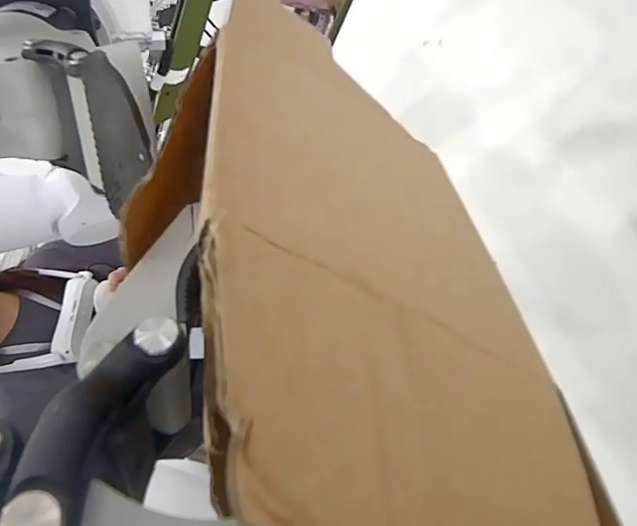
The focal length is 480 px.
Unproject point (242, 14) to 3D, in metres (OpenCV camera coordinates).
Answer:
(-0.021, -0.068, 0.121)

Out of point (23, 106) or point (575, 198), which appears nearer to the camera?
point (23, 106)

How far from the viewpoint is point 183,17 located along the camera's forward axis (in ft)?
2.924

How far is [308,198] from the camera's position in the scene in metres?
0.087

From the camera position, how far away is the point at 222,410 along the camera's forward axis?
2.50 inches

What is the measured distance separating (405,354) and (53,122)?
0.483 feet

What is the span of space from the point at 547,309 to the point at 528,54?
16.2 cm

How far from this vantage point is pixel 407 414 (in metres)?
0.076

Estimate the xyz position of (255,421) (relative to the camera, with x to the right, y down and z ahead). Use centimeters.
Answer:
(-0.9, 2.1, 6.4)

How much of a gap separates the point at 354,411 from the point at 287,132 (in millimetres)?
55

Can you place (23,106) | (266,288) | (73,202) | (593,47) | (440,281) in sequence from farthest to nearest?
(73,202)
(593,47)
(23,106)
(440,281)
(266,288)

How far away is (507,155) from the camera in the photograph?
0.325 meters

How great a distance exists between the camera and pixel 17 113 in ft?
0.490

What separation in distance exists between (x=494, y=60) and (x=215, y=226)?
332mm

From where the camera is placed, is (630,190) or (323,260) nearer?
(323,260)

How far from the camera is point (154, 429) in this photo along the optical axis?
0.080m

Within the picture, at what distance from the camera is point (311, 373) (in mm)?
71

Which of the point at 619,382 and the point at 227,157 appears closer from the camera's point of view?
the point at 227,157

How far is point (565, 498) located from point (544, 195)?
0.797 feet

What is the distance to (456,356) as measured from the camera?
87 mm

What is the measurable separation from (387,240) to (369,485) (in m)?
0.043

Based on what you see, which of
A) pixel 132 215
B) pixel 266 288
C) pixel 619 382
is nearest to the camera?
pixel 266 288

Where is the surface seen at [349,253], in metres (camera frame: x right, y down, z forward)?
(0.005, -0.002, 0.085)
